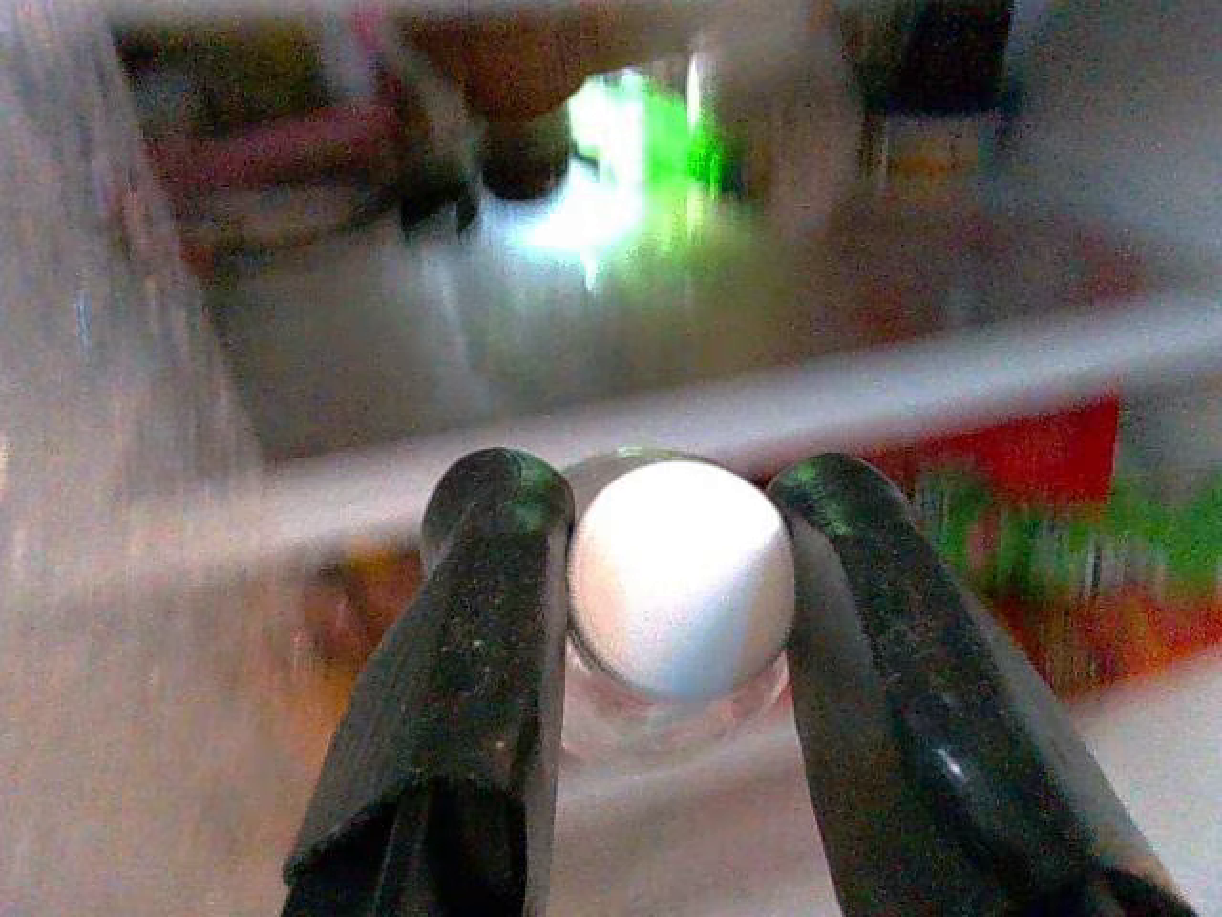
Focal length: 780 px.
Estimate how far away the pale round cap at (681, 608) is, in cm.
8.8
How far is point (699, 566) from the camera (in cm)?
8.6
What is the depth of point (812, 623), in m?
0.083
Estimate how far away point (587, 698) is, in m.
0.091
